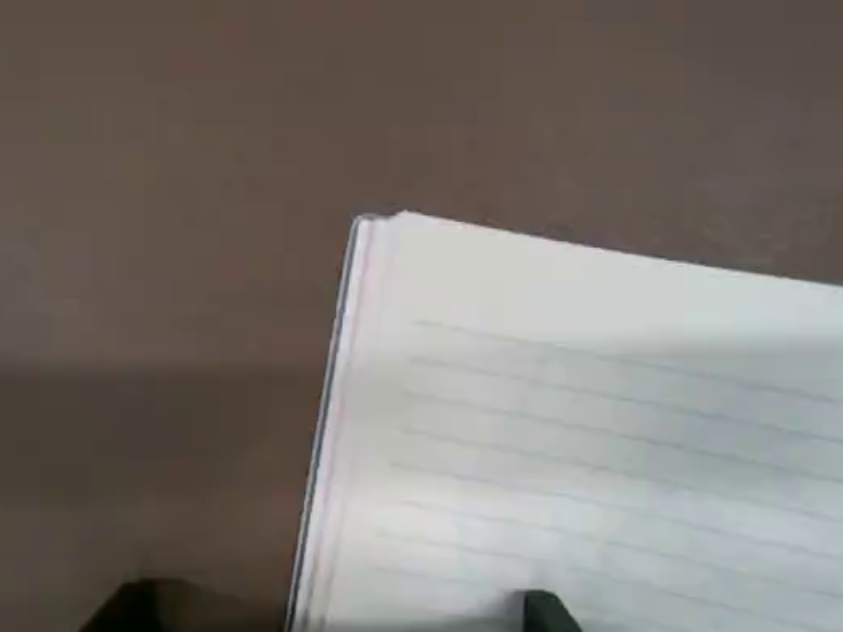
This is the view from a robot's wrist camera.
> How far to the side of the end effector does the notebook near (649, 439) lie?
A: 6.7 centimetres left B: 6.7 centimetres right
B
